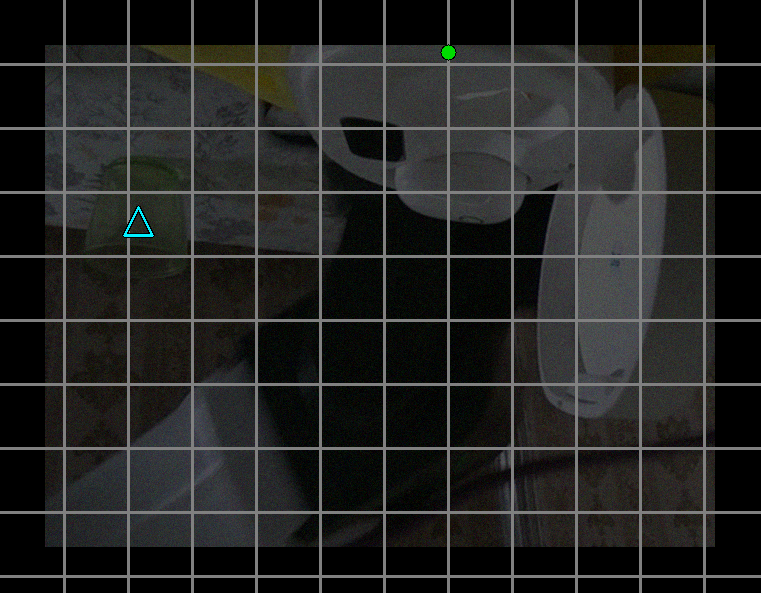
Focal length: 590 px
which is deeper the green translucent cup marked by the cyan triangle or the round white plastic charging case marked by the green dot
the green translucent cup

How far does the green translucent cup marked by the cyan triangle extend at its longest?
10.9 cm

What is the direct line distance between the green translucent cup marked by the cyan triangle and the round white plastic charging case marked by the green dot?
51.7 cm

